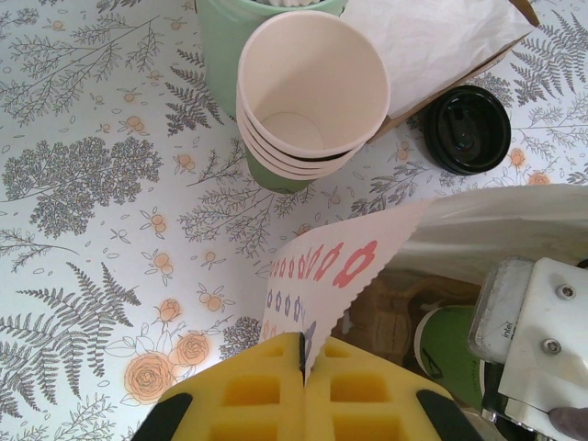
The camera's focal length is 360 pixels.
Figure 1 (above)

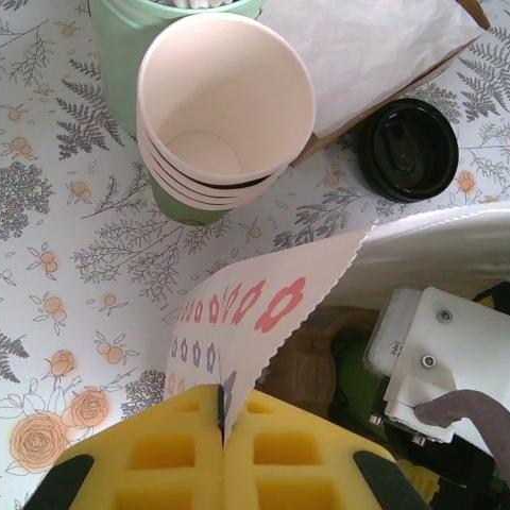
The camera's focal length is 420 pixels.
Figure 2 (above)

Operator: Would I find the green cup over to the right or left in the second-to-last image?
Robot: Right
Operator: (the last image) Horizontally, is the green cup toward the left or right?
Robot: Left
